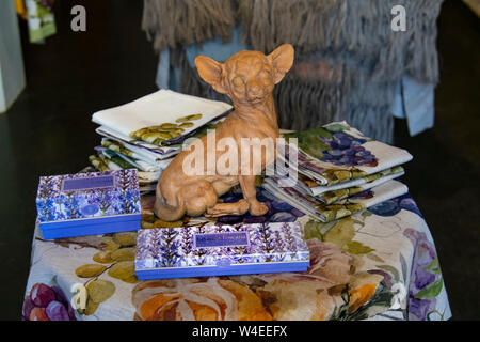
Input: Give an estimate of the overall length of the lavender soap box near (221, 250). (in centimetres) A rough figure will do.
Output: close to 21 cm
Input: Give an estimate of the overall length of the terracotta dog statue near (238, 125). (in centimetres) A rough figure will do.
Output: close to 26 cm
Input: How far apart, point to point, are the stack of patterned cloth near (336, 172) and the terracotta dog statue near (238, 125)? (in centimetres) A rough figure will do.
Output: It comes to 16 cm.
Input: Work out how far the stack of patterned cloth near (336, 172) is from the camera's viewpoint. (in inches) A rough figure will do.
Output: About 49 in.
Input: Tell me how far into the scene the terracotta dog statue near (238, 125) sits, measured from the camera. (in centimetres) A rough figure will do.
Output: 122 cm or so.
